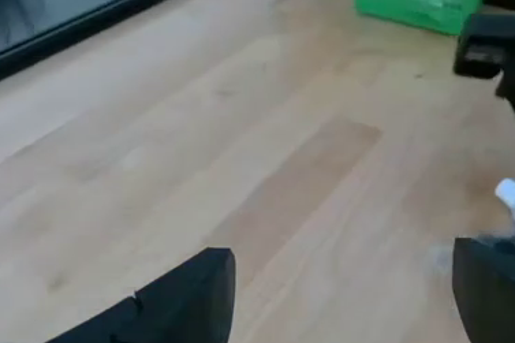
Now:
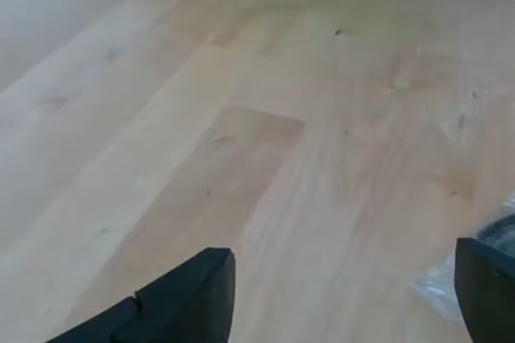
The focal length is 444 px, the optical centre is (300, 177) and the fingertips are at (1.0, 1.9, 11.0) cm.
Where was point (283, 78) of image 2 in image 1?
[374, 102]
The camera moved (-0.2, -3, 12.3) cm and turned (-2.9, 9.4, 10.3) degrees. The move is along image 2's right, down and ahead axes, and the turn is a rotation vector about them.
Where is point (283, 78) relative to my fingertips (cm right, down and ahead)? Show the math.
Same point in image 1: (374, 102)
Lens distortion: small
Without the rotation = (374, 102) rotated by (2.9, -9.4, -10.3) degrees = (285, 74)
Parallax in y = 74 - 78 = -4 px, too small to triangulate
Depth: about 27.1 cm
Right of the camera = (x - centre x) * depth / focal length = (283 - 300) * 27.1 / 444 = -1.0 cm
Down from the camera = (y - centre y) * depth / focal length = (78 - 177) * 27.1 / 444 = -6.0 cm
Offset = (right, down, depth) - fingertips = (-1.0, -6.0, 27.1) - (1.0, 1.9, 11.0) = (-2.0, -7.9, 16.1) cm
Would closing now pinch that exact spot? no
